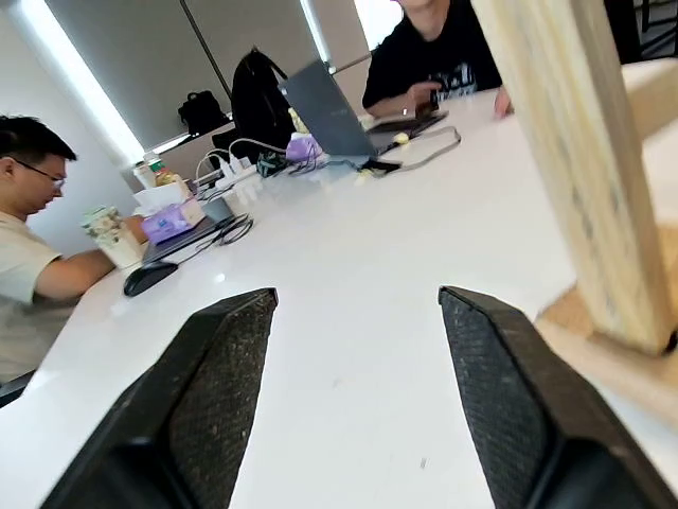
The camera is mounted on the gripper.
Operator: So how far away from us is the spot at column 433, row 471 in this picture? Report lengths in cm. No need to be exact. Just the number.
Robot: 19
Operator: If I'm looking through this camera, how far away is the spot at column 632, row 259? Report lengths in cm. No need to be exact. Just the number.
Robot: 14
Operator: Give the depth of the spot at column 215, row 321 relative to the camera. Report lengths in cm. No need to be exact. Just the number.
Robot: 7
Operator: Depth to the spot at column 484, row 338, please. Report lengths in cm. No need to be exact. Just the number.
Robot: 7
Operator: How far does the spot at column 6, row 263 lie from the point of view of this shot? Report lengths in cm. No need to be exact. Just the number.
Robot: 72
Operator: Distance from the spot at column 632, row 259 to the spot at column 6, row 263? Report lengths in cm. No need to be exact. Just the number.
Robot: 107
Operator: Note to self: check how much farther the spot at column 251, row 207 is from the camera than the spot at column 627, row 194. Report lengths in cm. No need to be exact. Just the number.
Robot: 80
